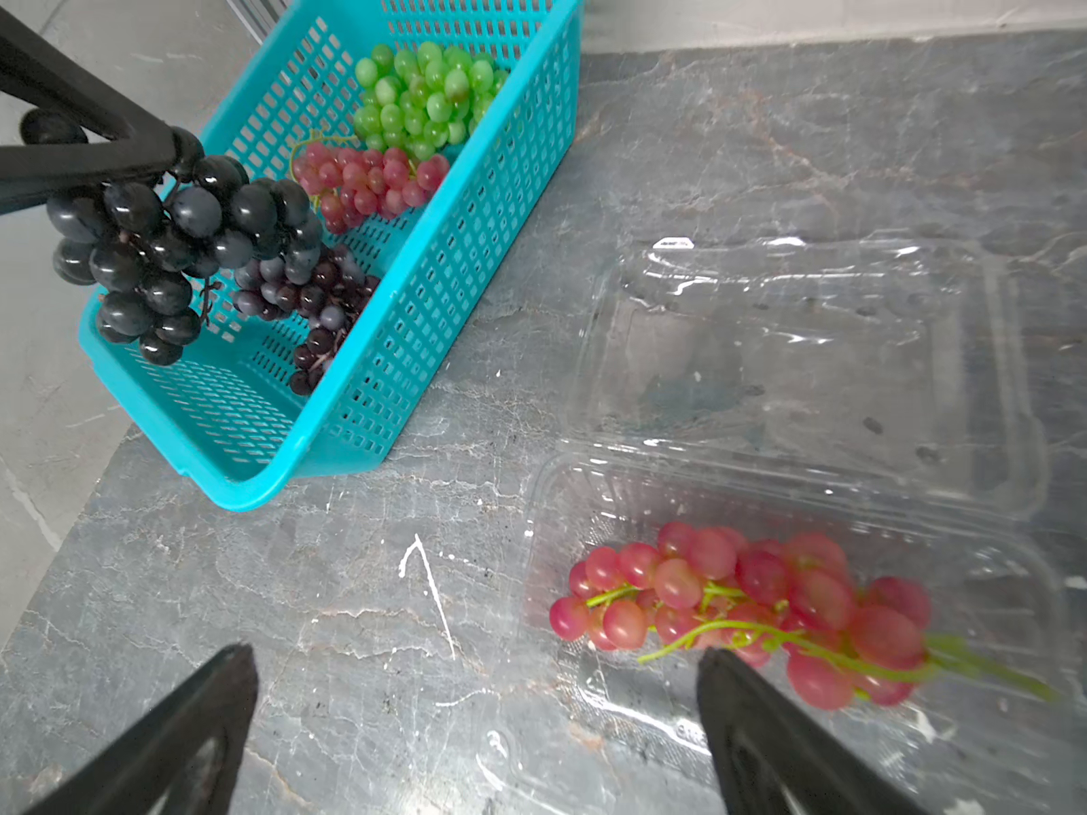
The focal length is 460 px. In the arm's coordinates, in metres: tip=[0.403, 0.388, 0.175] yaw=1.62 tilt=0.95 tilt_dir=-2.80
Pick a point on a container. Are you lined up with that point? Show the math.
Container: at (799, 386)
Going straight down, the gripper lands at: (597, 649)
Error right in the image ~ 0.111 m
Error up in the image ~ 0.113 m
Image right, in the arm's axes = (cos(yaw), sin(yaw)) = (cos(1.62), sin(1.62)) = (-0.049, 0.999)
Image up, in the arm's axes = (-sin(yaw), cos(yaw)) = (-0.999, -0.049)
Move = error right * image right + error up * image up = 0.111 * (-0.049, 0.999) + 0.113 * (-0.999, -0.049) = (-0.118, 0.105) m
Goal = tip + move = (0.403, 0.388) + (-0.118, 0.105) = (0.285, 0.493) m
Length of the move = sqrt((-0.118)**2 + 0.105**2) = 0.158 m
Lined up (within 0.02 m)? 0.158 >= 0.02, so no
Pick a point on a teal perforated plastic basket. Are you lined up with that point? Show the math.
Teal perforated plastic basket: at (246, 437)
Going straight down, the gripper lands at: (597, 649)
Error right in the image ~ -0.189 m
Error up in the image ~ 0.105 m
Image right, in the arm's axes = (cos(yaw), sin(yaw)) = (cos(1.62), sin(1.62)) = (-0.049, 0.999)
Image up, in the arm's axes = (-sin(yaw), cos(yaw)) = (-0.999, -0.049)
Move = error right * image right + error up * image up = -0.189 * (-0.049, 0.999) + 0.105 * (-0.999, -0.049) = (-0.096, -0.194) m
Goal = tip + move = (0.403, 0.388) + (-0.096, -0.194) = (0.307, 0.194) m
Length of the move = sqrt((-0.096)**2 + (-0.194)**2) = 0.216 m
Lined up (within 0.02 m)? 0.216 >= 0.02, so no
